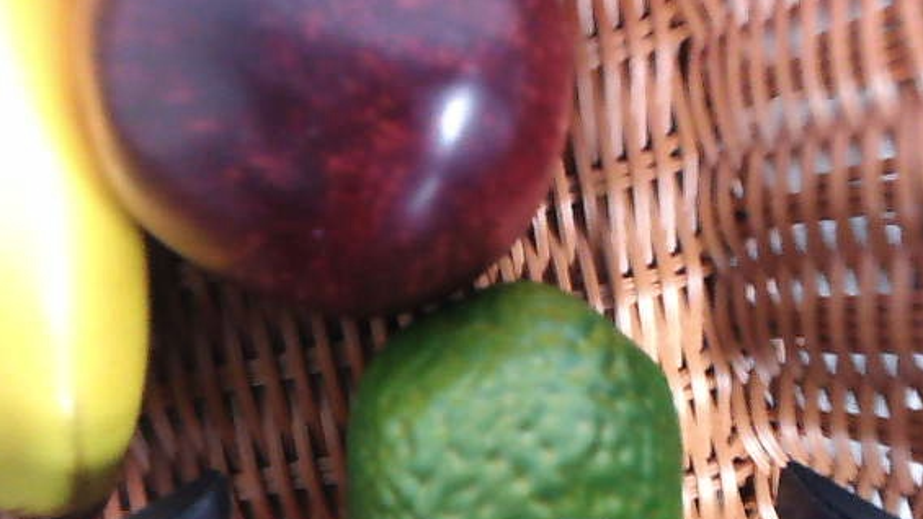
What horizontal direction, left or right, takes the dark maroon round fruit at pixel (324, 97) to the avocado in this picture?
right
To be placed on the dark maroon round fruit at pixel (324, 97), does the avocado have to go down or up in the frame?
up
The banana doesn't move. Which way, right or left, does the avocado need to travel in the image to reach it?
left
